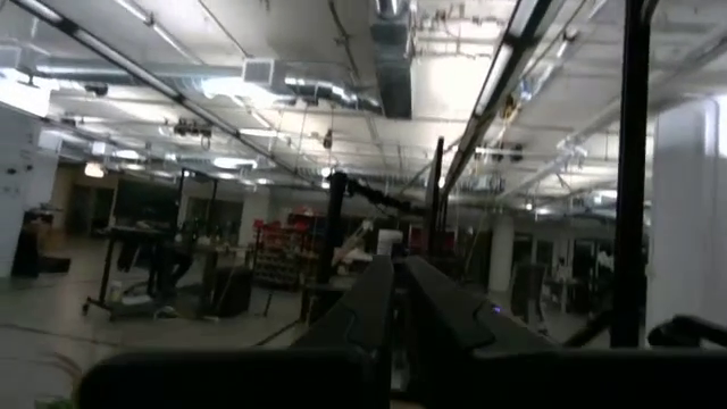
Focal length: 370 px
So which is further, the point at (90,157) or the point at (400,61)? The more distant is the point at (90,157).
So which is further, the point at (490,236) or the point at (566,81)? The more distant is the point at (490,236).
Depth reading at the point at (493,155)? Close to 4.82 metres.
Work out how far the point at (433,110) is from the camera's viewpoint. About 4.49 metres.
How far apart, point to point, are the point at (400,61) and the point at (493,155)? Looks like 2.13 metres.
What's the camera depth reading for the point at (135,52)? 4.48 metres.
Measure the straight-line distance from the point at (490,236) to the point at (433,110). Around 1.73 metres, point to point.
What's the straight distance from the point at (90,157) over to the point at (566,81)? ~6.26 metres
